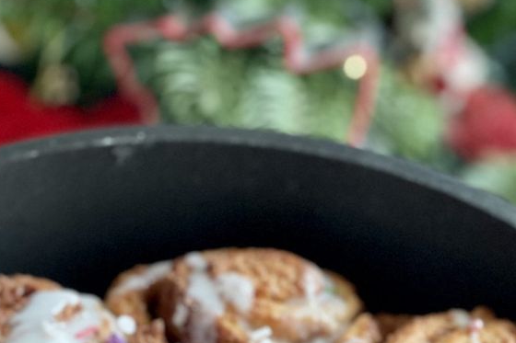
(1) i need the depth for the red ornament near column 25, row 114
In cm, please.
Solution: 73.1 centimetres
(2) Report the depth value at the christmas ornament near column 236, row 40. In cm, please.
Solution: 69.5 centimetres
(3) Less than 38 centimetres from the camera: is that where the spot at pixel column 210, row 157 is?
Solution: No
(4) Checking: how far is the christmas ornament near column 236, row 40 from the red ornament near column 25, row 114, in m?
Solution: 0.087 metres
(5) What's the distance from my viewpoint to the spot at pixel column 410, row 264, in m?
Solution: 0.624 metres
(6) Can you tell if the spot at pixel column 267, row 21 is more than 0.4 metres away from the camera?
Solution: Yes
